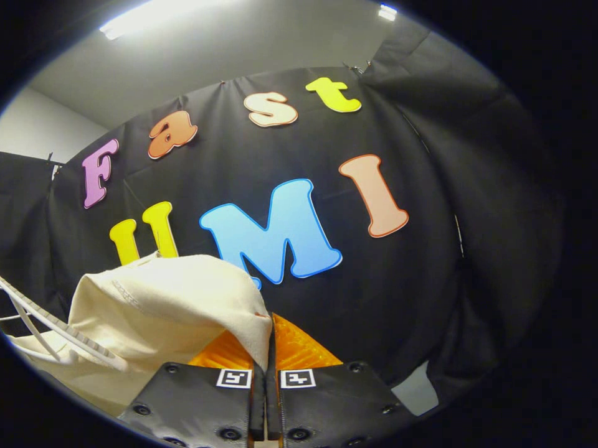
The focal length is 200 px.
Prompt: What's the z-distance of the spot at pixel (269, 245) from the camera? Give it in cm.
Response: 54.3 cm.

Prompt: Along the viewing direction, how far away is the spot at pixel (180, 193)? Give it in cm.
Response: 54.5 cm.

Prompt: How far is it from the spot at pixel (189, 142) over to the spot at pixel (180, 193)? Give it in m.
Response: 0.222 m.

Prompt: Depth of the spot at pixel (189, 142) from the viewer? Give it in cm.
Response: 57.4 cm.

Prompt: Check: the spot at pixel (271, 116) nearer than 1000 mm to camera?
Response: Yes.

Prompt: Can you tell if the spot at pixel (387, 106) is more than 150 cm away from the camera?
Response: No.

